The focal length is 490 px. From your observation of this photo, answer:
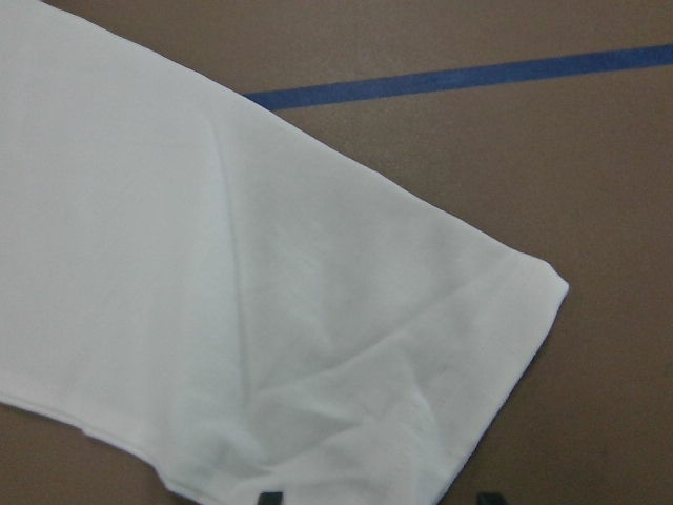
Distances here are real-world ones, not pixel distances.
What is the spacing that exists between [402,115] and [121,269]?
129 mm

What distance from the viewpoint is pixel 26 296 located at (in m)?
0.190

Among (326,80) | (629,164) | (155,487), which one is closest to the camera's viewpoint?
(155,487)

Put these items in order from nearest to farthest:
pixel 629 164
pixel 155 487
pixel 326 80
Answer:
pixel 155 487
pixel 629 164
pixel 326 80

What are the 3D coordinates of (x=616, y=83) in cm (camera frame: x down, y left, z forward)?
(-6.9, -11.5, 20.0)

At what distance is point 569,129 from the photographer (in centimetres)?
19.5

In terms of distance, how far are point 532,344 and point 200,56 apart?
7.39 inches

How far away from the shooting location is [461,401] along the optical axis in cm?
16.2

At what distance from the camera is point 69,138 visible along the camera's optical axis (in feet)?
0.702

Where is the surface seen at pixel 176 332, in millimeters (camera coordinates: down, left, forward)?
(30, 59, 178)

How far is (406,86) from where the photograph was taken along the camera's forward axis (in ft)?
0.684

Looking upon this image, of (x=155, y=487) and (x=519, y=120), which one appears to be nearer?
(x=155, y=487)

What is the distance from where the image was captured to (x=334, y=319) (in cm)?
17.6

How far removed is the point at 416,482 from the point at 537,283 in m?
0.079

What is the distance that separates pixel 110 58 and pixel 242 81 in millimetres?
66

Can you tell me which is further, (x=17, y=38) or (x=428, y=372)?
(x=17, y=38)

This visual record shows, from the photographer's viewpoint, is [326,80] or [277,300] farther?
[326,80]

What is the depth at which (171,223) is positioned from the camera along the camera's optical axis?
19.4 cm

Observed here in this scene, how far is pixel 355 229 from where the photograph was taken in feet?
0.612

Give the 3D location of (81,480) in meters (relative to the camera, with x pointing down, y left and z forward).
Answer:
(0.079, 0.088, 0.166)

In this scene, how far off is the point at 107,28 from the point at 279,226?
0.460ft

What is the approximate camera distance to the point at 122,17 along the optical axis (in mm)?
237
